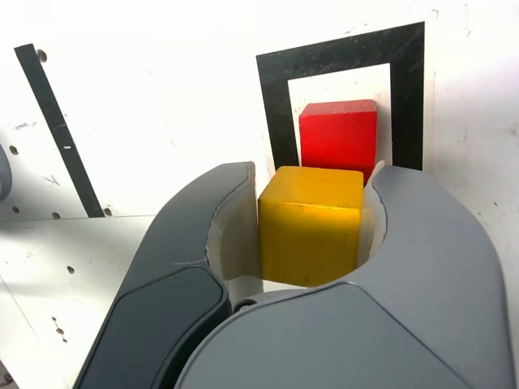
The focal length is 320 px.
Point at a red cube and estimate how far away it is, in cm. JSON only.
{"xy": [337, 131], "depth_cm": 16.5}
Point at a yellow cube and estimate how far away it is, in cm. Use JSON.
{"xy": [309, 206], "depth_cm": 12.1}
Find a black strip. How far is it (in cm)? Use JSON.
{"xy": [26, 53], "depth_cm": 24.3}
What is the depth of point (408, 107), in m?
0.191
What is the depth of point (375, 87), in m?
0.191
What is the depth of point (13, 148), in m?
0.288
